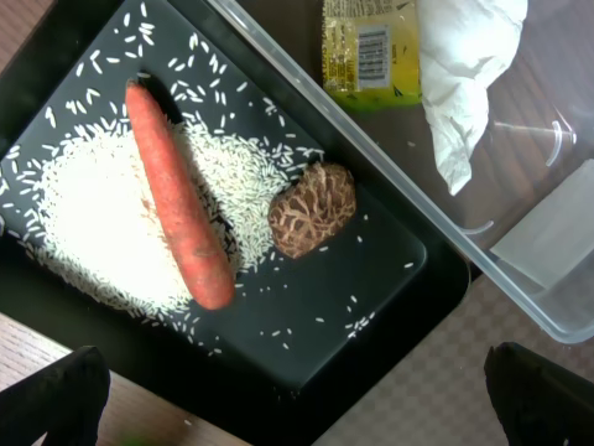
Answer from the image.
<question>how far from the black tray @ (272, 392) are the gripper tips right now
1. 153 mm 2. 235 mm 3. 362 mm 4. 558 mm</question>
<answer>2.</answer>
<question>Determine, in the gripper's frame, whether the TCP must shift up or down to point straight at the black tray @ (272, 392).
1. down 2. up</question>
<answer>1.</answer>
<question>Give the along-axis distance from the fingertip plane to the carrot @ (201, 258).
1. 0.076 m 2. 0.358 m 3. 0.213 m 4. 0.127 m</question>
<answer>4.</answer>
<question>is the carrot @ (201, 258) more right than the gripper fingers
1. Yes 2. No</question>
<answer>2.</answer>
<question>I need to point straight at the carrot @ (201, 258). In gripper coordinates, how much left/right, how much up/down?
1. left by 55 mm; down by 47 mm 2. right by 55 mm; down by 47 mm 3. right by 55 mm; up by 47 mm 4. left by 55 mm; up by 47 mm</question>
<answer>1.</answer>
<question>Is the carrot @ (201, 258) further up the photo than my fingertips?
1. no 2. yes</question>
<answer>2.</answer>
